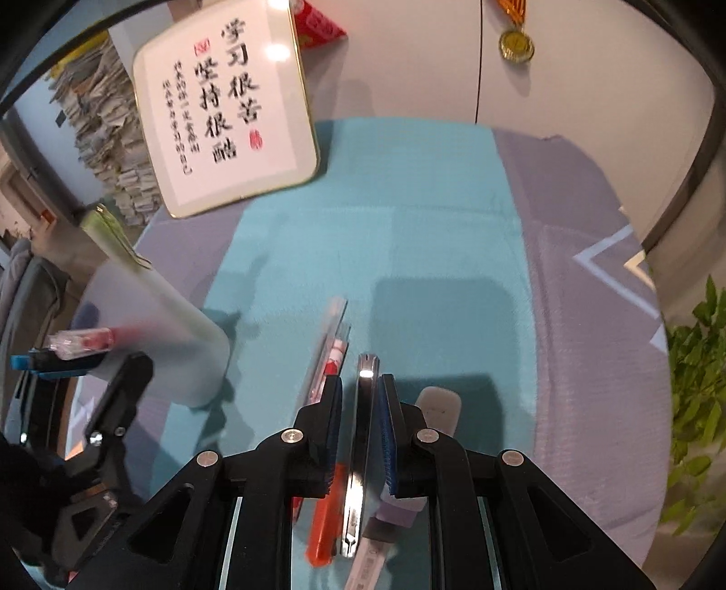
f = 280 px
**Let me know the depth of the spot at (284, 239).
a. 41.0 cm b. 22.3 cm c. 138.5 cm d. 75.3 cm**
b. 22.3 cm

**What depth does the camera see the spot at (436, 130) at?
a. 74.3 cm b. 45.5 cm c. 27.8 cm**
c. 27.8 cm

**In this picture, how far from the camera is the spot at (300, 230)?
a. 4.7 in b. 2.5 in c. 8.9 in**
c. 8.9 in

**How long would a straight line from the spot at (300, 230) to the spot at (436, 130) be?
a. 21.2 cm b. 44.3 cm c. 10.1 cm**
a. 21.2 cm

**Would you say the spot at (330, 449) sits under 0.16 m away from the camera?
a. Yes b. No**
a. Yes

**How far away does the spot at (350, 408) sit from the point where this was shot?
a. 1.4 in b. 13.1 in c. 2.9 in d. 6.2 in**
d. 6.2 in

